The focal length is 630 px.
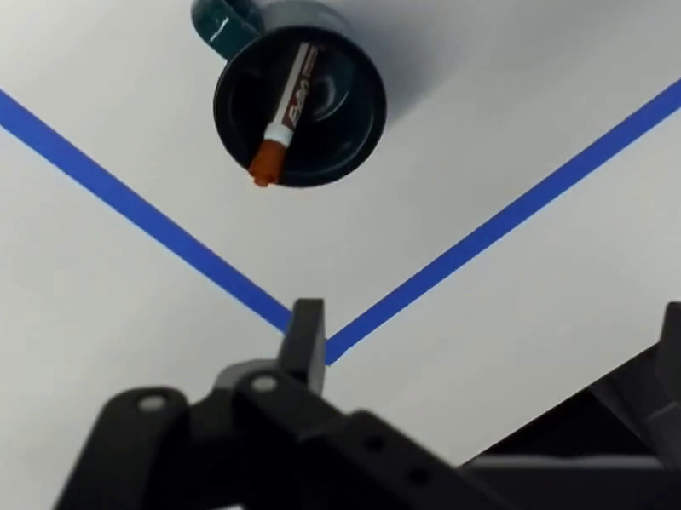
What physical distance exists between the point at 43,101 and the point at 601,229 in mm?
469

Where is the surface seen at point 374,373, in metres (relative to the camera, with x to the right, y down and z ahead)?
(0.035, 0.121, 0.640)

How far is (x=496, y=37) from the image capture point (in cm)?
45.3

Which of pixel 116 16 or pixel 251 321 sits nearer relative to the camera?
pixel 116 16

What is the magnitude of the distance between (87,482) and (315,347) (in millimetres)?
54

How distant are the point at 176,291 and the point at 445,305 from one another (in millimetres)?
249

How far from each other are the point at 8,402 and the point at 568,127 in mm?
573

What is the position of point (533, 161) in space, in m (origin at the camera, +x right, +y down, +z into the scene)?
(0.162, -0.078, 0.514)

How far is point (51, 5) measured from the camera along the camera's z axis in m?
0.42

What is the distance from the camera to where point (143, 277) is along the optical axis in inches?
21.64

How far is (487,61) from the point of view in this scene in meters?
0.46

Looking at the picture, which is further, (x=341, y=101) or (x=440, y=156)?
(x=440, y=156)

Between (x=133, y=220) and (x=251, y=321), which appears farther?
(x=251, y=321)

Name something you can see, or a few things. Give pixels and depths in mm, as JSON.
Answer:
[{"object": "maker", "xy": [288, 105], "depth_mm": 392}]

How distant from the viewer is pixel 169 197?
0.51m

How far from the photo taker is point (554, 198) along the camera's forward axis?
0.54m

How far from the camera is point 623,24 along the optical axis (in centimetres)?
45.5

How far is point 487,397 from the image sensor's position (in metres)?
0.68
